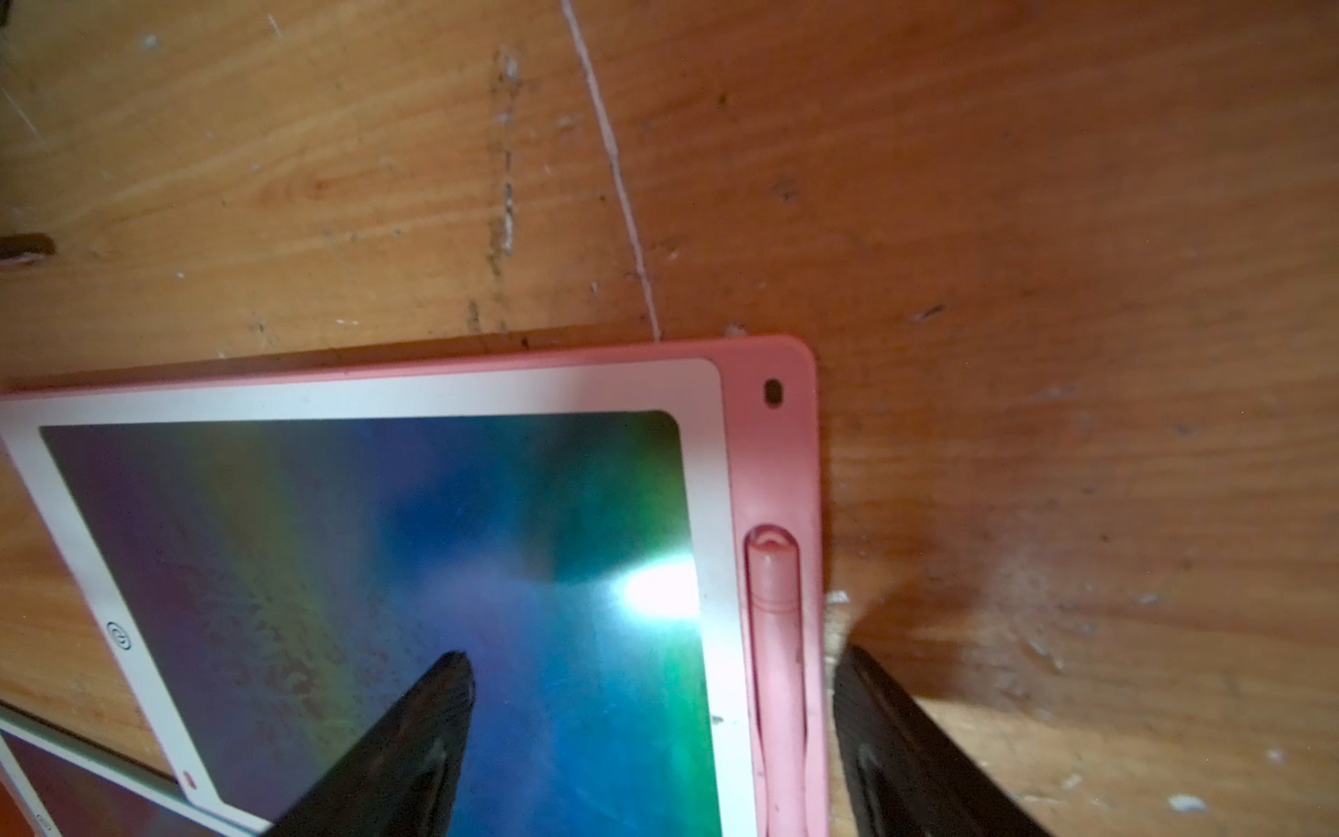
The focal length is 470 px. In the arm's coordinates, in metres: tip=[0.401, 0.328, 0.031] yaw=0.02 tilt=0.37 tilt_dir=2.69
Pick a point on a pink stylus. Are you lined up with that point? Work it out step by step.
Pink stylus: pixel (769, 545)
Spot straight below the gripper: (675, 641)
Error right in the picture ≈ 0.019 m
Error up in the picture ≈ 0.027 m
Picture right, in the arm's axes = (cos(yaw), sin(yaw)) = (cos(0.02), sin(0.02)) = (1.000, 0.020)
Picture up, in the arm's axes = (-sin(yaw), cos(yaw)) = (-0.020, 1.000)
Move = error right * picture right + error up * picture up = 0.019 * (1.000, 0.020) + 0.027 * (-0.020, 1.000) = (0.018, 0.027) m
Target = tip + move = (0.401, 0.328) + (0.018, 0.027) = (0.419, 0.355) m
Distance to move = sqrt(0.018^2 + 0.027^2) = 0.032 m
Lined up (within 0.02 m)? 0.032 >= 0.02, so no
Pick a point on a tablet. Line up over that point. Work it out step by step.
Tablet: pixel (304, 533)
Spot straight below the gripper: (675, 641)
Error right in the picture ≈ -0.108 m
Error up in the picture ≈ 0.006 m
Picture right, in the arm's axes = (cos(yaw), sin(yaw)) = (cos(0.02), sin(0.02)) = (1.000, 0.020)
Picture up, in the arm's axes = (-sin(yaw), cos(yaw)) = (-0.020, 1.000)
Move = error right * picture right + error up * picture up = -0.108 * (1.000, 0.020) + 0.006 * (-0.020, 1.000) = (-0.108, 0.004) m
Target = tip + move = (0.401, 0.328) + (-0.108, 0.004) = (0.293, 0.332) m
Distance to move = sqrt((-0.108)^2 + 0.004^2) = 0.108 m
Already lined up (within 0.02 m)? 0.108 >= 0.02, so no
